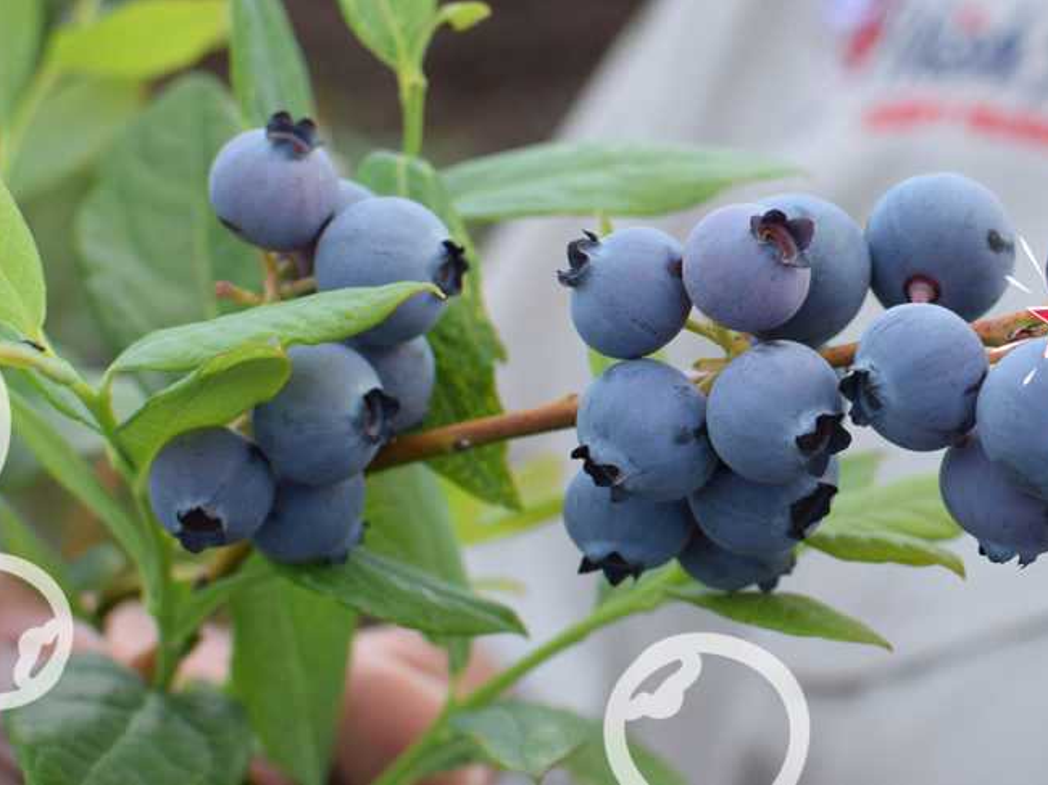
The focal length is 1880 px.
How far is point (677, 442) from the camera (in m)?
0.178
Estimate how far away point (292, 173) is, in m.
0.192
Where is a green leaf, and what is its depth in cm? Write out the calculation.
Pixel: (600, 178)
Endpoints: (445, 186), (792, 168)
Size in pixels = √((792 − 445)² + (186 − 168)²) = 347 px
Physical size ≈ 4.2 cm
Depth = focal length × physical size / size in pixels = 1880 × 4.2 / 347 = 22.8 cm
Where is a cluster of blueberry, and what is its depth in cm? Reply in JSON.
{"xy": [902, 371], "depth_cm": 17.4}
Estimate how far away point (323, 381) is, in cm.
18.4
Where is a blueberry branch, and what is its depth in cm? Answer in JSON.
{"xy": [731, 345], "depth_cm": 18.8}
